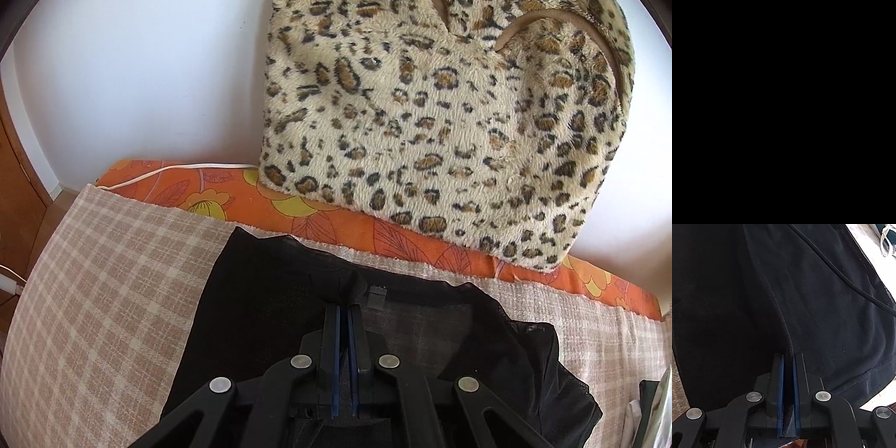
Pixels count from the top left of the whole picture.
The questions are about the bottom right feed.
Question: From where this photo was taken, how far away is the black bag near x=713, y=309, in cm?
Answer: 14.1 centimetres

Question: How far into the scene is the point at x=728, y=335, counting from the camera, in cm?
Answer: 13.8 centimetres

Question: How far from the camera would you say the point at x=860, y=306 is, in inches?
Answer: 9.1 inches

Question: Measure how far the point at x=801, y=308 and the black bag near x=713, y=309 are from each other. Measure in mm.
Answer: 90 millimetres

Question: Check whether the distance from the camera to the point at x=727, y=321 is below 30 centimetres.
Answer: yep

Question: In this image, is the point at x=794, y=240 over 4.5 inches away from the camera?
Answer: yep

